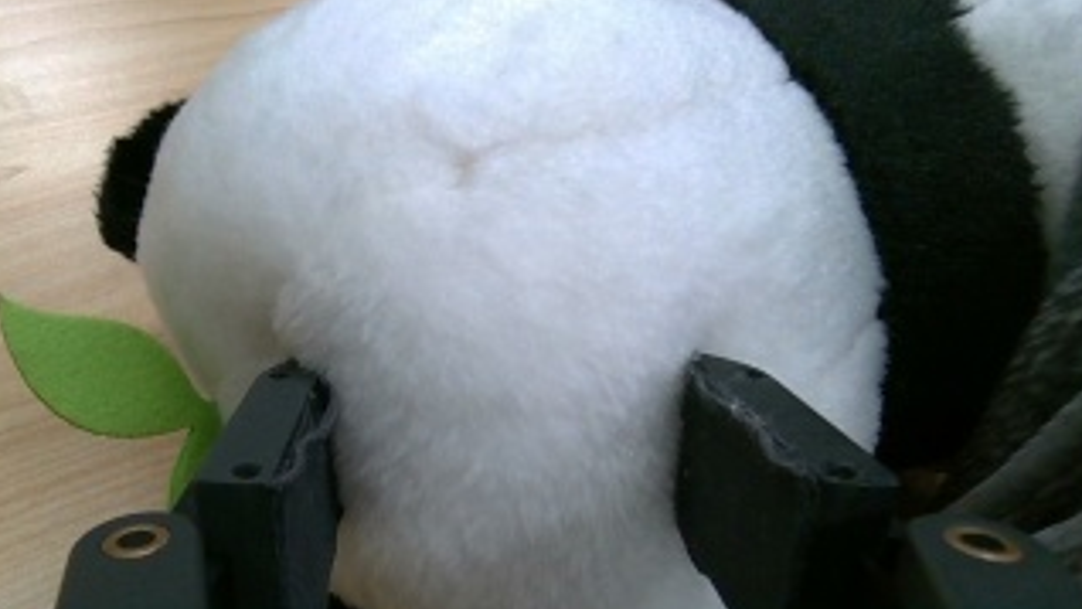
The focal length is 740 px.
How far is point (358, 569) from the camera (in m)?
0.096
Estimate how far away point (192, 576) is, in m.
0.065
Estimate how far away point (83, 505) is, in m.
0.158
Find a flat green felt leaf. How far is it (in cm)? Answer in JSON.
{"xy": [100, 375], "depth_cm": 17.5}
